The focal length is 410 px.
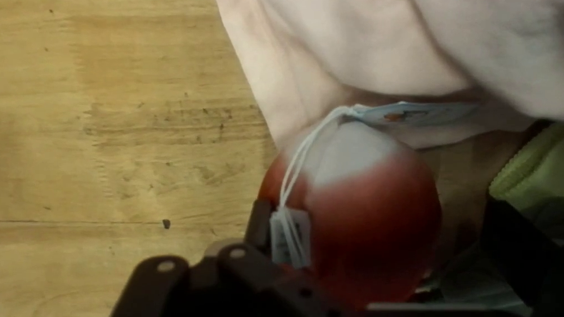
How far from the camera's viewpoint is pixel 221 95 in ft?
0.698

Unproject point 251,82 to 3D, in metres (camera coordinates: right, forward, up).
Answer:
(-0.013, 0.179, 0.033)

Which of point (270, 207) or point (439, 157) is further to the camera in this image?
point (439, 157)

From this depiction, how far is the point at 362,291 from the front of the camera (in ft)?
0.513

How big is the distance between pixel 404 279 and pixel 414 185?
0.038 metres

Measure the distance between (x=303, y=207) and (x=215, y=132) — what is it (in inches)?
3.40

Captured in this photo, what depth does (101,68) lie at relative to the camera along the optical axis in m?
0.220

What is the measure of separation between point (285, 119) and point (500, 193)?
11.1 cm

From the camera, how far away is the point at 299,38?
167 mm

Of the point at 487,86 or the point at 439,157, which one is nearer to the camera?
the point at 487,86

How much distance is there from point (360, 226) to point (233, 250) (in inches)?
2.16

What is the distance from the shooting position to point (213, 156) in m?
0.227

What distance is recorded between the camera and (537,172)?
0.185 meters

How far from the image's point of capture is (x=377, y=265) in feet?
0.507

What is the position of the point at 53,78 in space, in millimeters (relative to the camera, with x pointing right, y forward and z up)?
(-123, 228, 44)

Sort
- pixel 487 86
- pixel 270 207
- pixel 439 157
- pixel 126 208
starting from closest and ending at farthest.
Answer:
pixel 487 86 → pixel 270 207 → pixel 439 157 → pixel 126 208

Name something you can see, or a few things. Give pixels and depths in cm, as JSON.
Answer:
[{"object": "peach shirt", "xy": [391, 29], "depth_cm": 13.7}]

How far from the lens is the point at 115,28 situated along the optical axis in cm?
21.1
